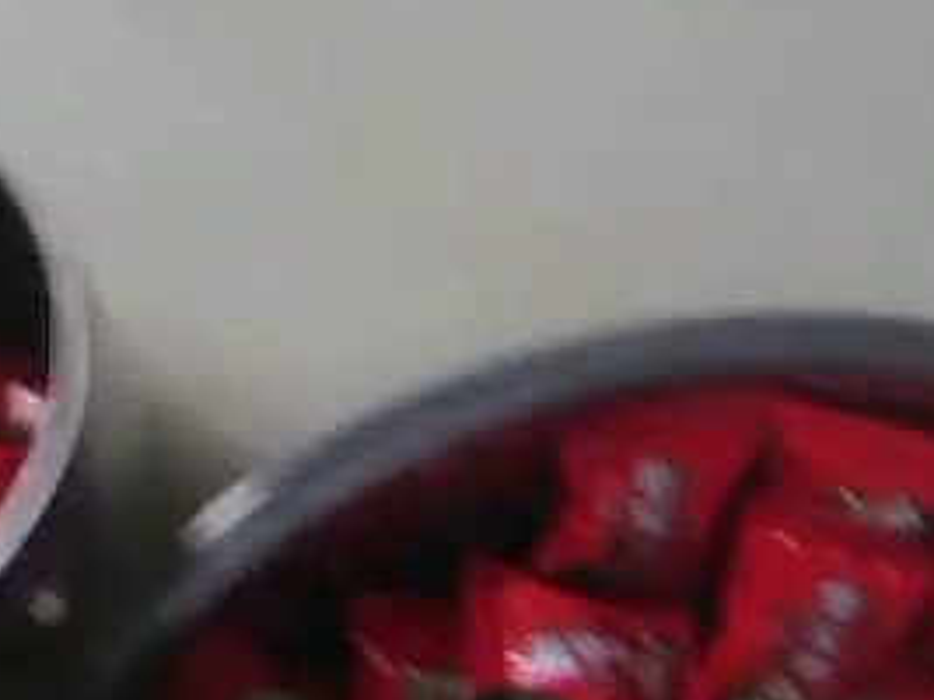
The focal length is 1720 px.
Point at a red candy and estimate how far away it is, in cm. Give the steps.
Position in the image: (648, 467)
Endpoints: (634, 587), (666, 401)
Apparent size = sqrt((666 - 634)**2 + (587 - 401)**2) = 189 px
True size ~ 2.6 cm
Distance = focal length * true size / apparent size = 1720 * 2.6 / 189 = 23.7 cm
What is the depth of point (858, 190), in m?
0.269
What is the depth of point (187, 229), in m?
0.257
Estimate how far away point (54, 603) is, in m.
0.201
